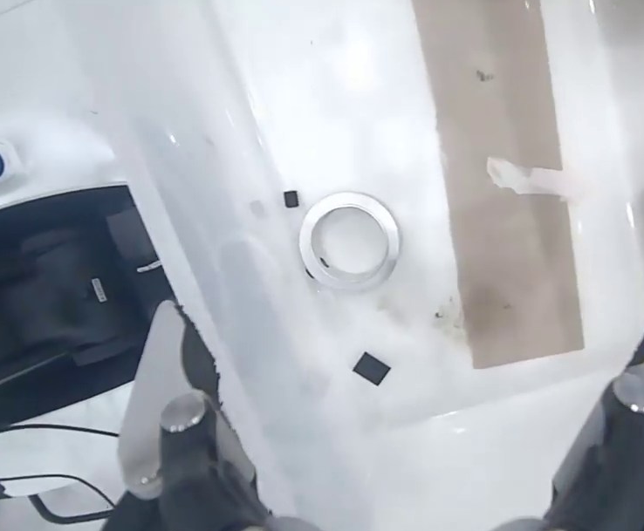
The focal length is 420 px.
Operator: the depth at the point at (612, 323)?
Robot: ~0.195 metres
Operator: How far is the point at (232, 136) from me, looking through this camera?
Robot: ~0.217 metres
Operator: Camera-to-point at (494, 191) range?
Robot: ~0.196 metres
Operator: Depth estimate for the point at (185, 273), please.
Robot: ~0.134 metres
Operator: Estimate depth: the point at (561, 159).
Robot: ~0.187 metres
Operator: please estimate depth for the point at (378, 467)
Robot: ~0.237 metres
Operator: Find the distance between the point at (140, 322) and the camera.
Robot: ~0.801 metres
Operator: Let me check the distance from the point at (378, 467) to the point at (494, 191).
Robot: ~0.169 metres
